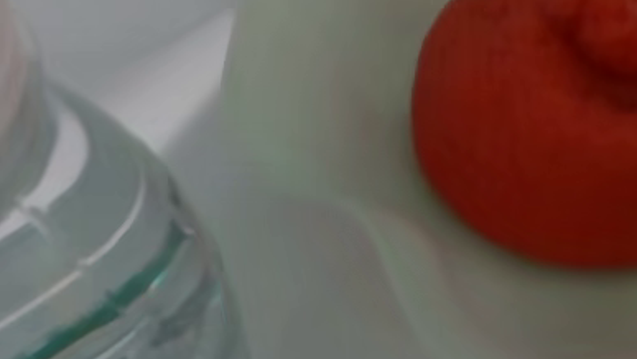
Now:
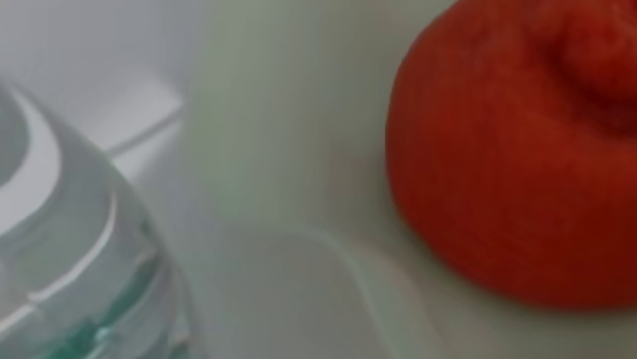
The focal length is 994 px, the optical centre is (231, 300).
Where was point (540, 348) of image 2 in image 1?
[551, 306]
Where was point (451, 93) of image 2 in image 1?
[472, 66]
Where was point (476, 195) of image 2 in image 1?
[493, 163]
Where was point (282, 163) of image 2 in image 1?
[313, 128]
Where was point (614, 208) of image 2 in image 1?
[621, 177]
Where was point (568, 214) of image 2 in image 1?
[578, 183]
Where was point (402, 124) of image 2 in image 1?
[426, 94]
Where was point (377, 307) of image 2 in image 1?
[399, 265]
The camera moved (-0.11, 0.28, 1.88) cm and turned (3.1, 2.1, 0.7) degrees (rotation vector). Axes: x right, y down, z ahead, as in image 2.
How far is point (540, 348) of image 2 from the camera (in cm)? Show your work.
In image 1: (551, 306)
Lens distortion: small
With the camera's turn undone = (551, 306) rotated by (-3.1, -2.1, -0.7) degrees = (512, 356)
Disparity in x = 512 - 540 = -28 px
Pixels from centre = 512 - 231 = 281 px
Depth = (focal length * move right - pixels from centre * move ahead) / disparity = (994 * (-0.11) - 281 * 1.88) / (-28) = (-109.34 - 528.28) / (-28) = -637.62 / (-28) = 22.8 cm
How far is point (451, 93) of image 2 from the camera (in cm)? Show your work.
In image 1: (472, 66)
Lens distortion: small
With the camera's turn undone = (472, 66) rotated by (-3.1, -2.1, -0.7) degrees = (429, 121)
Disparity in y = 121 - 93 = 28 px
Pixels from centre = 121 - 300 = -179 px
Depth = (focal length * move down - pixels from centre * move ahead) / disparity = (994 * 0.28 - (-179) * 1.88) / 28 = (278.32 - (-336.52)) / 28 = 614.84 / 28 = 22.0 cm
